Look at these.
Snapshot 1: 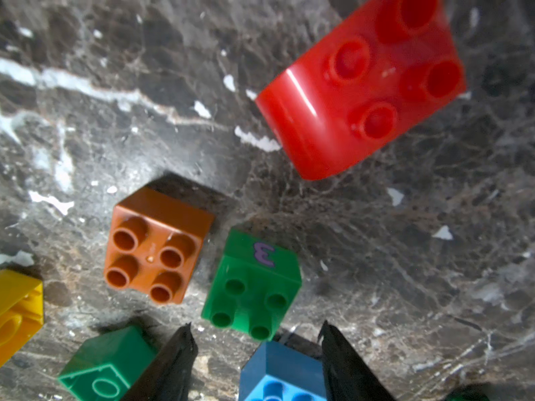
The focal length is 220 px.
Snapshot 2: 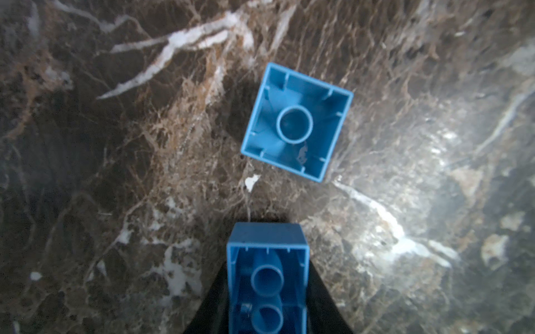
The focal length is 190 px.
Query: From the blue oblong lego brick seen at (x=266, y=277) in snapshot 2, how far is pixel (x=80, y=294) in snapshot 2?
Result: 11.5cm
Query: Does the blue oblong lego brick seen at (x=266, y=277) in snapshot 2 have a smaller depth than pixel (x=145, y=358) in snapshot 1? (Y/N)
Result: Y
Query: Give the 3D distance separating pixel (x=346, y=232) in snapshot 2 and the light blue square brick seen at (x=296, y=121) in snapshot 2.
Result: 5.8cm
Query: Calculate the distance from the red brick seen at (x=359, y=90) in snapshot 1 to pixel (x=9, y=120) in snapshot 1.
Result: 12.4cm
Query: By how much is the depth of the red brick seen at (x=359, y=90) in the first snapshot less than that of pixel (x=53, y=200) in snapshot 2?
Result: 4.1cm
